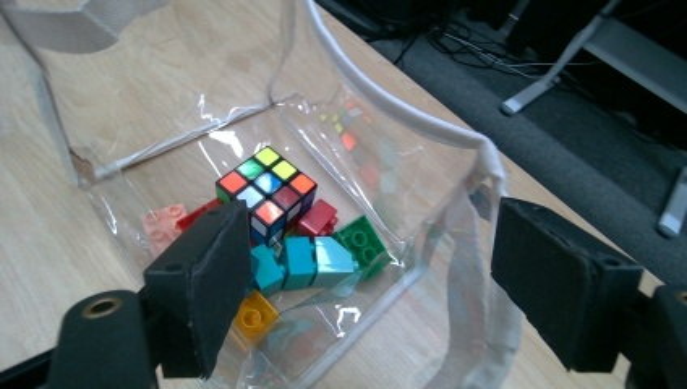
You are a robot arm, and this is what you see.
**Question:** Which is nearer to the camera, would you say: the orange brick at x=255, y=312 or the green brick at x=365, y=243?
**Answer:** The orange brick is in front.

**Question:** How far would I have to move to get from the green brick at x=365, y=243 to the orange brick at x=255, y=312 in a straight line?
**Answer:** My estimate is 106 millimetres.

**Question:** How far back from the lens is the pink brick at x=162, y=222?
**Answer:** I'd estimate 272 millimetres.

**Question:** Looking at this photo, what's the depth of the surface at x=673, y=203?
**Answer:** 1427 millimetres or so.

**Question:** Not the pixel distance, the real one: how far is the pink brick at x=162, y=222 from the surface at x=564, y=347?
**Answer:** I get 273 millimetres.

**Question:** Please tell me the depth of the red brick at x=318, y=218 as seen from the camera.
**Answer:** Maybe 295 millimetres.

**Question:** Any idea how far the red brick at x=318, y=218 is from the surface at x=51, y=234?
**Answer:** It's about 206 millimetres.

**Question:** Which is closer to where the photo was taken from, the surface at x=644, y=203 or the surface at x=51, y=234?
**Answer:** Going with the surface at x=51, y=234.

